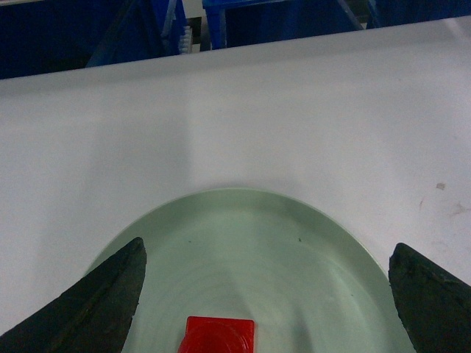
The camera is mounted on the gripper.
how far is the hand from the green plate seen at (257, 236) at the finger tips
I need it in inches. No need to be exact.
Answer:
3 in
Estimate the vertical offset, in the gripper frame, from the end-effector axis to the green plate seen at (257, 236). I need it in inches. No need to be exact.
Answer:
Down: 2 in
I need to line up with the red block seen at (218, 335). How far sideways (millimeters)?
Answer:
Left: 18 mm
